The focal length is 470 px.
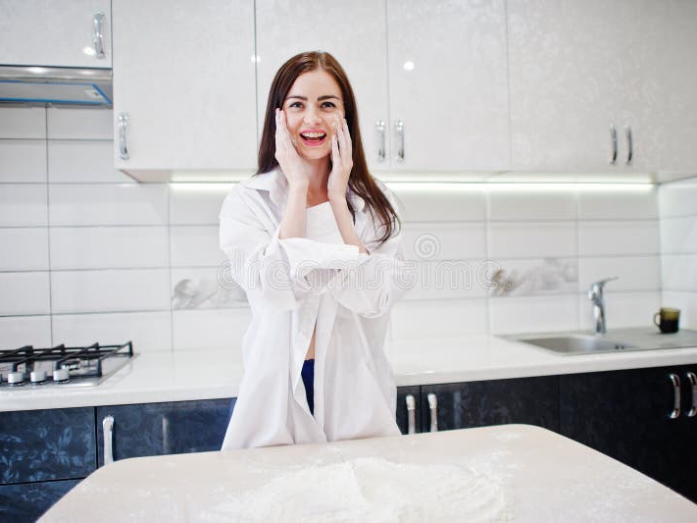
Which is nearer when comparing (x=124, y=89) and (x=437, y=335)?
(x=124, y=89)

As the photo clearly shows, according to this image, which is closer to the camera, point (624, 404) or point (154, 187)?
point (624, 404)

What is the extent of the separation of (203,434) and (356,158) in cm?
90

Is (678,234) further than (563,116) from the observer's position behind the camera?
Yes

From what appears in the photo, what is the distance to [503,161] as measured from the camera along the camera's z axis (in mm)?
1738

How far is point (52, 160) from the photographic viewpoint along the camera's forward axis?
1.86m

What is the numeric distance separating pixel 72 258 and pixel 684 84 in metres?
2.55

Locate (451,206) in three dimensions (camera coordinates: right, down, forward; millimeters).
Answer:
(454, -242, 2045)

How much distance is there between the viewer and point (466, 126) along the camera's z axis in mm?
1714

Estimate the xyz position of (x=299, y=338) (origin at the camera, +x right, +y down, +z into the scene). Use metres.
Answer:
(-0.12, 0.18, 1.12)

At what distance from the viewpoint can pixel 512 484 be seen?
0.66 m

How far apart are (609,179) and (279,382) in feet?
5.68

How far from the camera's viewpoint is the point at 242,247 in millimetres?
1073

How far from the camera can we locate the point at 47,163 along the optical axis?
1857mm

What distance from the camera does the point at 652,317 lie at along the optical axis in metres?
2.18

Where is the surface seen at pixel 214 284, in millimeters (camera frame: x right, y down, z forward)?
(-545, 92, 1927)

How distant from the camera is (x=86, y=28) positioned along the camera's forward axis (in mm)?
1566

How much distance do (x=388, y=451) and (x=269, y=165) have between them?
2.57 feet

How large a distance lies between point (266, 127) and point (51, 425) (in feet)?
3.29

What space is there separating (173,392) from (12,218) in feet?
3.54

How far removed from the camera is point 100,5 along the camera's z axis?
1571 millimetres
